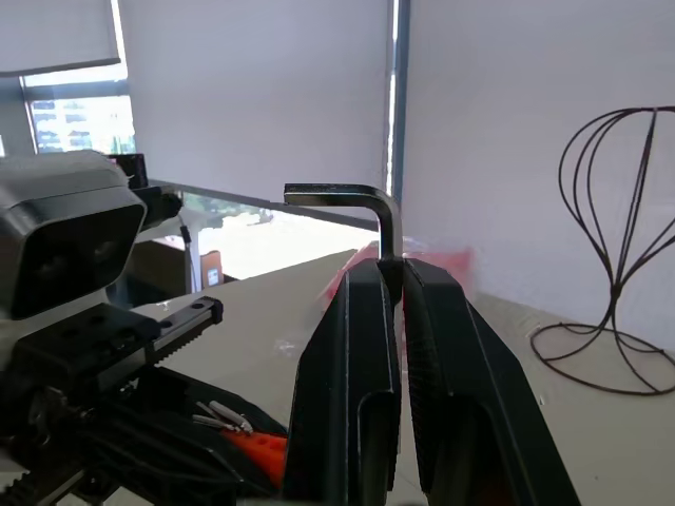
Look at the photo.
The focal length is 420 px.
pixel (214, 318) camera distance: 0.19 meters
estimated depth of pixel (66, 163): 0.12 meters
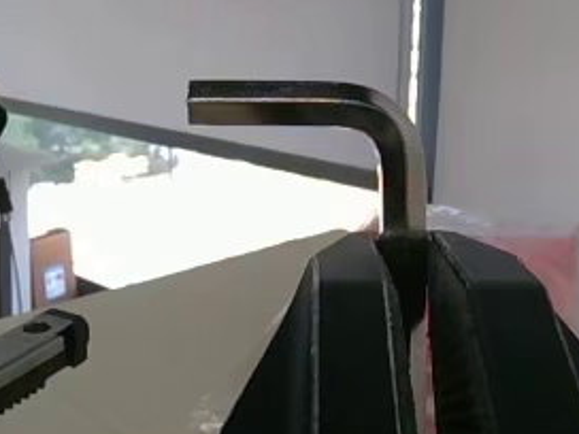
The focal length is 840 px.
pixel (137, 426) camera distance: 0.54 meters
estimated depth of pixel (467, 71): 0.86 meters
